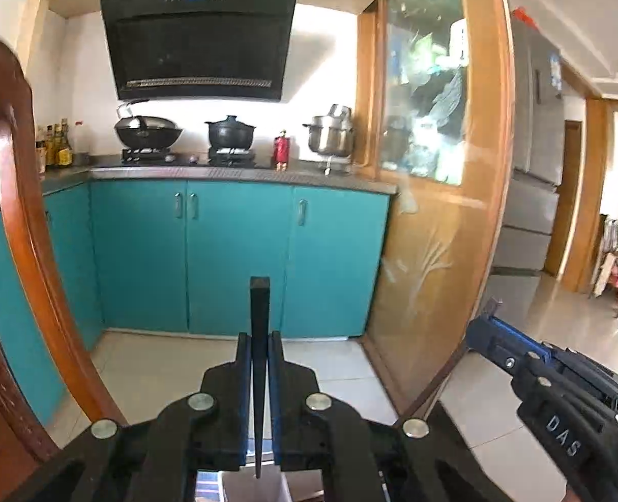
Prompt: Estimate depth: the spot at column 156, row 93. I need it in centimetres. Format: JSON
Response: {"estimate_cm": 133.2}

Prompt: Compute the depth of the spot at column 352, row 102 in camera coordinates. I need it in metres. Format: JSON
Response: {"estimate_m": 1.642}

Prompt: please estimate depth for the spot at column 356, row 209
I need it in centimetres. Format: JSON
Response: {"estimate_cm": 129.7}

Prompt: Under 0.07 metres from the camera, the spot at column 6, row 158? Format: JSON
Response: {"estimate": false}

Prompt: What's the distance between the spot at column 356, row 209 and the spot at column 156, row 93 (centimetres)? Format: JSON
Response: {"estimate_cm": 115.8}

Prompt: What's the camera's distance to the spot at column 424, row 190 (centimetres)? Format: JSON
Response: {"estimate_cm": 111.3}

